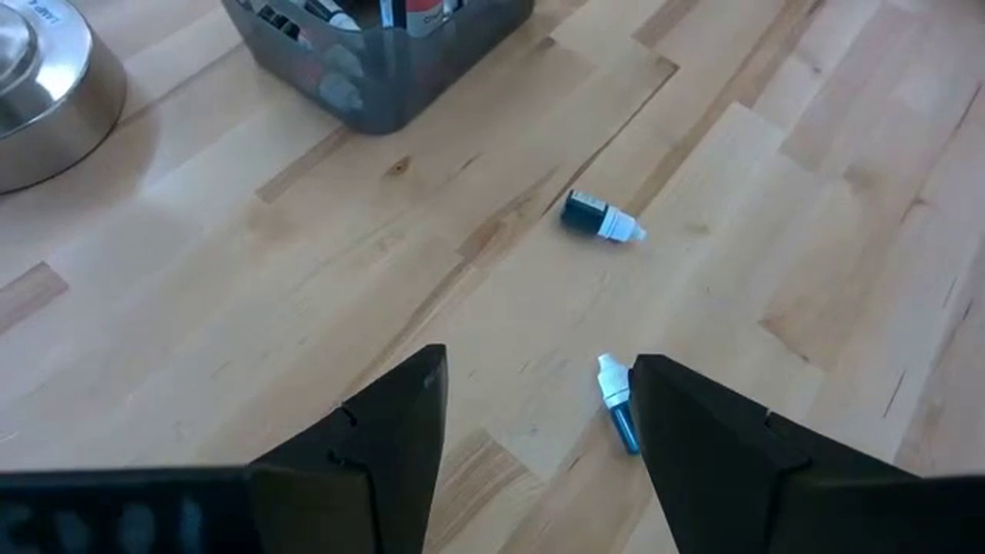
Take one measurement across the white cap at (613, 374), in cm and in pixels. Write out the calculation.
Real size: about 2.6 cm
Edge pixels: (613, 357), (613, 407)
Size in the image = 407 - 357 = 50 px
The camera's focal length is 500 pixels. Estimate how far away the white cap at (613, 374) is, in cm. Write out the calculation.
Depth = focal length * real size / size in the image = 500 * 2.6 / 50 = 26.0 cm
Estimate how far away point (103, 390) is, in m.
0.23
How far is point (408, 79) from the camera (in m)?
0.28
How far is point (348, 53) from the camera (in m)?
0.25
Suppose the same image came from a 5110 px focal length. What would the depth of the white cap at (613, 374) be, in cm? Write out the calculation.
Depth = focal length * real size / size in the image = 5110 * 2.6 / 50 = 265.7 cm
